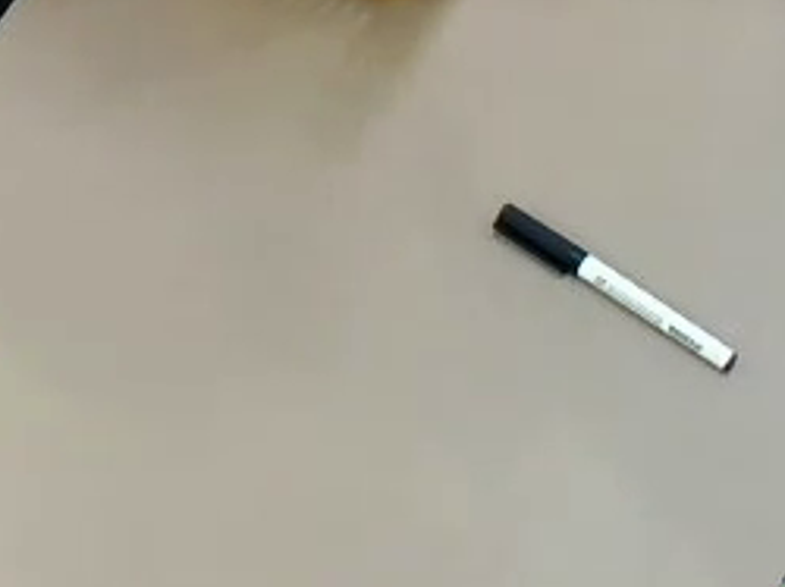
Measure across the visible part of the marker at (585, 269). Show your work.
True span ≈ 13.3 cm
Endpoints: (501, 216), (732, 362)
Span in the image = √((732 − 501)² + (362 − 216)²) = 273 px
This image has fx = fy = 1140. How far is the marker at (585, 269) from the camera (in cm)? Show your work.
Depth = focal length × true span / span in the image = 1140 × 13.3 / 273 = 55.5 cm
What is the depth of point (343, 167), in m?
0.598
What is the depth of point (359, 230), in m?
0.582
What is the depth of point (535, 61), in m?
0.605
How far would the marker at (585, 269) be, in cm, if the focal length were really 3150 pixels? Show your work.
Depth = focal length × true span / span in the image = 3150 × 13.3 / 273 = 153.5 cm
